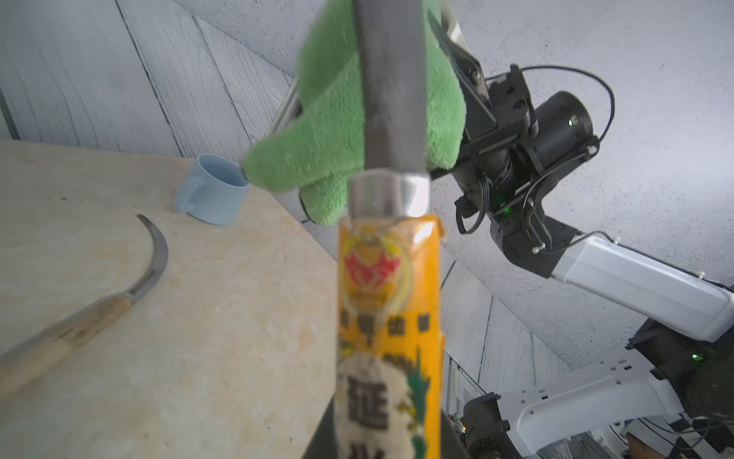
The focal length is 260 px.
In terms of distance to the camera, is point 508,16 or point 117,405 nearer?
point 117,405

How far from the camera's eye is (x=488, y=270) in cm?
63.9

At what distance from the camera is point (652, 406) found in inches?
12.00

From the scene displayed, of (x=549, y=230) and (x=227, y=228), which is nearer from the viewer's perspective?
(x=549, y=230)

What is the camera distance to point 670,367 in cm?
29.6

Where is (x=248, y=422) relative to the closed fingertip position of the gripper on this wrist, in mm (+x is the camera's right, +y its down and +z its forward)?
(-151, 146, 205)

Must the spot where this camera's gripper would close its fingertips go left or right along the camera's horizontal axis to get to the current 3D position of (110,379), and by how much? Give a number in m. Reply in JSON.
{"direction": "left", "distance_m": 0.258}

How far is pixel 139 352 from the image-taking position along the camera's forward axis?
0.275 meters

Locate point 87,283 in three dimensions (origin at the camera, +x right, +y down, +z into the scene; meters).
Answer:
(-0.324, 0.042, 0.287)

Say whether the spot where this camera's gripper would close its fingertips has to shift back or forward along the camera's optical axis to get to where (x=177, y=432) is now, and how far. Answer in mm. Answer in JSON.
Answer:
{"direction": "forward", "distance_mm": 157}

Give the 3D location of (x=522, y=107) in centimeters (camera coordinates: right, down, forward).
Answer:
(10.8, -9.4, 19.0)

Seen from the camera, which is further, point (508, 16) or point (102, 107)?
point (508, 16)

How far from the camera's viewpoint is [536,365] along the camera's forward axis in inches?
25.44

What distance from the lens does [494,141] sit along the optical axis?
198 millimetres

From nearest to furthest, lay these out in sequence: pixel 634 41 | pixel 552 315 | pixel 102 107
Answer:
pixel 102 107 → pixel 634 41 → pixel 552 315

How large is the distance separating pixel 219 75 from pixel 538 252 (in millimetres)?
653

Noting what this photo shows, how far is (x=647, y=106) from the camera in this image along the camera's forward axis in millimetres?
479

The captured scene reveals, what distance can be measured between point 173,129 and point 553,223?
682 mm

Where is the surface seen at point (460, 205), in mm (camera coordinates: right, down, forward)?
(98, -40, 297)

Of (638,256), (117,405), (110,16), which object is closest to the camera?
(117,405)

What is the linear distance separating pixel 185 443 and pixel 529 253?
413 millimetres

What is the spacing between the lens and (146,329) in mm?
294

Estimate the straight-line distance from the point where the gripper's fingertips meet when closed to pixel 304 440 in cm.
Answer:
31.3

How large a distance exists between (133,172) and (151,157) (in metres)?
0.064

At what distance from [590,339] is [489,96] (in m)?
0.658

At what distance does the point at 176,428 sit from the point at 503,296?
65.0cm

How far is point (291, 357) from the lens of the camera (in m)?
0.395
